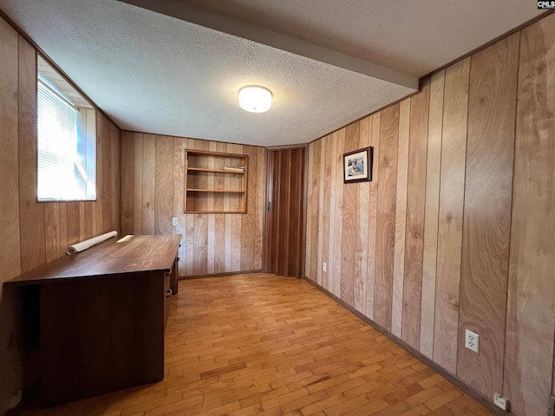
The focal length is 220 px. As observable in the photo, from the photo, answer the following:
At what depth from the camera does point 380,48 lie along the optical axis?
1.33m

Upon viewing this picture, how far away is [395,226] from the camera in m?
1.85

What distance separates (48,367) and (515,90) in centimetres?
298

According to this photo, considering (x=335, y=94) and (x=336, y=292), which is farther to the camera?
(x=336, y=292)

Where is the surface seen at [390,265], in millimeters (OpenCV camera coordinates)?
(990, 505, 1884)

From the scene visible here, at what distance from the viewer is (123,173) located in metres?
2.82

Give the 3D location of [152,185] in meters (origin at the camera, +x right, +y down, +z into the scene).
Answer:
(-1.72, -0.32, 2.96)

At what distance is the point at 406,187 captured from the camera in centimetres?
176

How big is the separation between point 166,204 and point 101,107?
52.6 inches

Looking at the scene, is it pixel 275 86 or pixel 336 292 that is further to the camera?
pixel 336 292

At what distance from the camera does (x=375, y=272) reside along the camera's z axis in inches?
80.2

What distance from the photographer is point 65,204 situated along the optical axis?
1.58m

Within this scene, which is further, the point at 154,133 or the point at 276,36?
the point at 154,133

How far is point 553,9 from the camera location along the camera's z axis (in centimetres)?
102

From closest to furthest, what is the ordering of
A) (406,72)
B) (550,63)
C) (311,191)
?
(550,63) < (406,72) < (311,191)

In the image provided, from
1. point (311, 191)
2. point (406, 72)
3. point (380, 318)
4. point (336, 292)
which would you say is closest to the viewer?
point (406, 72)

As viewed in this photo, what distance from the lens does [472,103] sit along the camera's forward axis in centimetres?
134

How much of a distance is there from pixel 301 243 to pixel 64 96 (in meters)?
2.99

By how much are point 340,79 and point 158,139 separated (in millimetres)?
2536

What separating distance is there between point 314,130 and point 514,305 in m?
2.27

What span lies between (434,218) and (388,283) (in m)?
0.71

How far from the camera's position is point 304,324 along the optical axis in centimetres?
206

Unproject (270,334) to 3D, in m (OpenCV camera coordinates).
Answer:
(-0.06, 1.11, 1.89)
